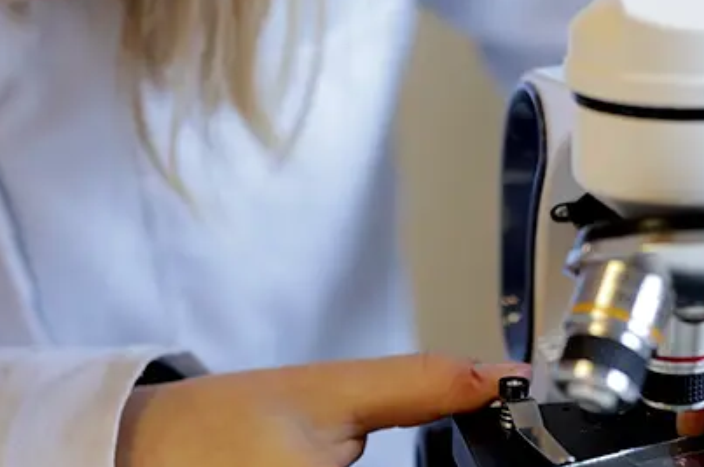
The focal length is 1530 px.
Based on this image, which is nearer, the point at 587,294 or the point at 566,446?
the point at 587,294

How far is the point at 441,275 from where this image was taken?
135 centimetres

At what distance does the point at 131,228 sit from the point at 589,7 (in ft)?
1.42

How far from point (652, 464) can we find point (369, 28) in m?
0.40

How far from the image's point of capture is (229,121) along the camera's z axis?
81 cm

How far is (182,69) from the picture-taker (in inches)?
29.9

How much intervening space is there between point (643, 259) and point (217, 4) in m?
0.39

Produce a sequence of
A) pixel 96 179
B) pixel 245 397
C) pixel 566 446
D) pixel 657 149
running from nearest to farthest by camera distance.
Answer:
pixel 657 149 → pixel 566 446 → pixel 245 397 → pixel 96 179

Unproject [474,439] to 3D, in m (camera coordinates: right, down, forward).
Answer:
(0.04, 0.07, 0.55)

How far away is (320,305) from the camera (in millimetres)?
896

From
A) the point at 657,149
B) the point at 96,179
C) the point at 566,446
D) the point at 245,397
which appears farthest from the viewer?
the point at 96,179

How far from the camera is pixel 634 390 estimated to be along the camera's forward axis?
1.28 ft

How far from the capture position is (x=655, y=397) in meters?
0.47

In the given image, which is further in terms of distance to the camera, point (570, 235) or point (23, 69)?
point (23, 69)

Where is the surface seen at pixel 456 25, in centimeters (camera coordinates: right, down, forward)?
(6, -13, 92)

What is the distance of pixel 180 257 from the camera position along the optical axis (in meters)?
0.83

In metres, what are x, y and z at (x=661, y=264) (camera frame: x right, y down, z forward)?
(0.08, 0.01, 0.40)

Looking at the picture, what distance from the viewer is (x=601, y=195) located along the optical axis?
416 mm

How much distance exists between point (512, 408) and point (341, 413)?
91mm

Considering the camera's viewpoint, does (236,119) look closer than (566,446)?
No

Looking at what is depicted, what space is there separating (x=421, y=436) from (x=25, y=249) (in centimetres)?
24

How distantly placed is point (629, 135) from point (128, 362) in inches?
13.1

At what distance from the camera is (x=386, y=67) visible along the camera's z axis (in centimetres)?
86
